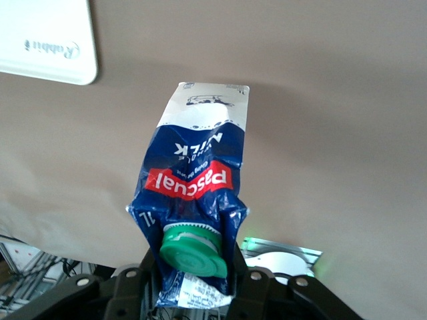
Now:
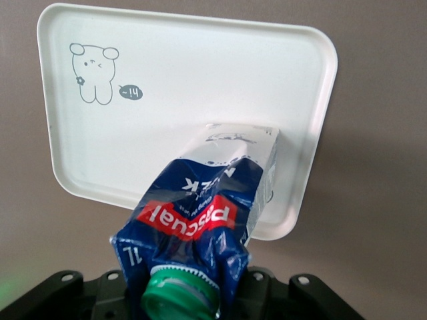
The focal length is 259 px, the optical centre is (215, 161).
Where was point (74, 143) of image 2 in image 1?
out of view
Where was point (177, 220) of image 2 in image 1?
moved
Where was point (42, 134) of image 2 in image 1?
out of view
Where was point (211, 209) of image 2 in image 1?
moved
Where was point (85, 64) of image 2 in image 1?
out of view
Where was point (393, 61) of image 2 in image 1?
out of view
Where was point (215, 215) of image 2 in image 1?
moved
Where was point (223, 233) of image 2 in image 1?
moved
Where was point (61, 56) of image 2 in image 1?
out of view
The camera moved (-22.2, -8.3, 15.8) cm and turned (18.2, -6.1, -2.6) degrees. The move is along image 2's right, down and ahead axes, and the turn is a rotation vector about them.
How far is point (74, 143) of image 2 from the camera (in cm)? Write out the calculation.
Match in image 1: out of view, so can't triangulate
Depth: about 32.5 cm
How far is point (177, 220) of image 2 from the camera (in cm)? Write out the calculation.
Match in image 1: it moved, so can't triangulate
Depth: about 10.9 cm
